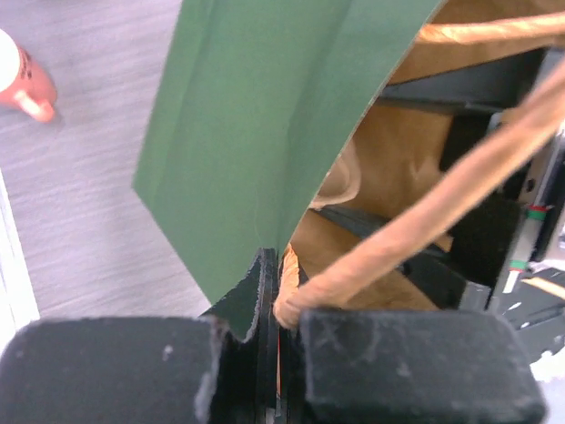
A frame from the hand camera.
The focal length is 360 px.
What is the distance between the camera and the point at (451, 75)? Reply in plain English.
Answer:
Roughly 17.7 cm.
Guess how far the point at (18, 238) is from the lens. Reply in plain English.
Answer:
Roughly 42.5 cm from the viewpoint.
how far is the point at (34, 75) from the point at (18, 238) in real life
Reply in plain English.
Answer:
I'd say 19.0 cm.
